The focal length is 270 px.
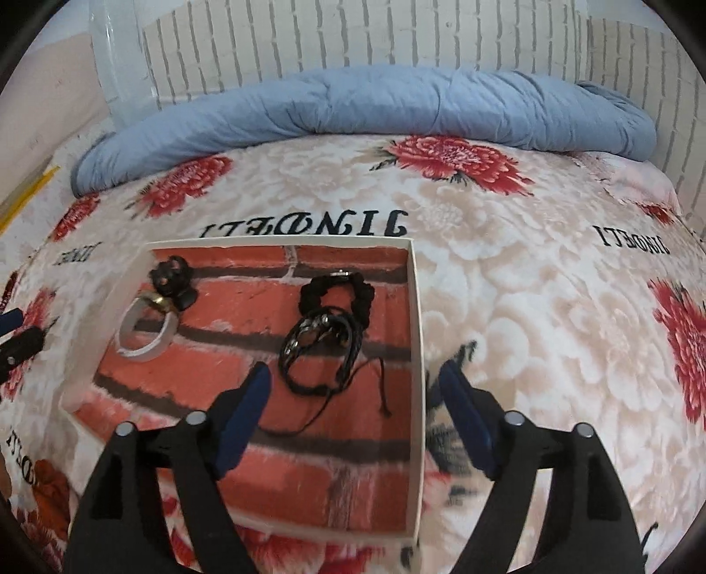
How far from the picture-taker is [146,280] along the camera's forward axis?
0.276 metres

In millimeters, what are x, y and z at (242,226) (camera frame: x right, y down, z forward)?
(-149, -84, 332)

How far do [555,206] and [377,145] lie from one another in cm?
35.6

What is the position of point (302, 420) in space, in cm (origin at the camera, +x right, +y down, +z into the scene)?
(-3.7, 9.2, 17.4)

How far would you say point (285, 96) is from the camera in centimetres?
49.5

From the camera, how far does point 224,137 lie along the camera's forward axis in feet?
1.742

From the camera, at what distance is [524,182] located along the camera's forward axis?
0.384 m

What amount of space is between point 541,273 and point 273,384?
280 mm

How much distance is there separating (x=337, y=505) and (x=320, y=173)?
43.3 centimetres

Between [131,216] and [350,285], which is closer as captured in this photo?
[350,285]

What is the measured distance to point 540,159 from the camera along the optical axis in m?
0.474

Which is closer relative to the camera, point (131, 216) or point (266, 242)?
point (266, 242)

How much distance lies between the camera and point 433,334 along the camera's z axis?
219 millimetres

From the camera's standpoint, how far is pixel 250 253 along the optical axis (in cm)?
27.5

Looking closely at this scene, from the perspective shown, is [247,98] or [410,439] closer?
[410,439]

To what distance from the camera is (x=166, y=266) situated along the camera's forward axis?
223 mm

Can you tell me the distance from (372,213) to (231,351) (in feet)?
0.746
